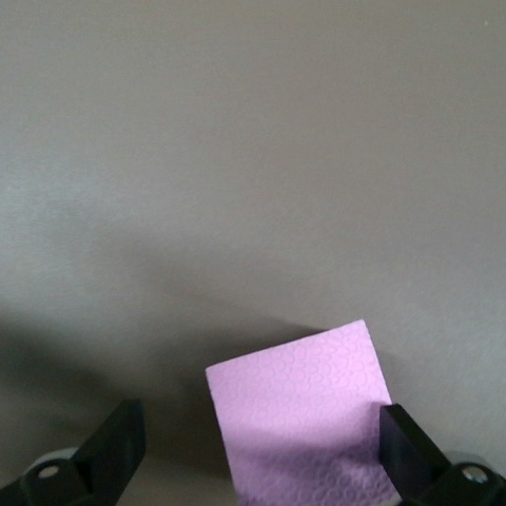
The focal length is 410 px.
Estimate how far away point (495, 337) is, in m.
0.207
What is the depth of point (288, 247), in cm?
22.0
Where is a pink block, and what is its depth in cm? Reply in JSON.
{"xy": [296, 403], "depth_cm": 14.7}
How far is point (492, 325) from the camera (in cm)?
20.8
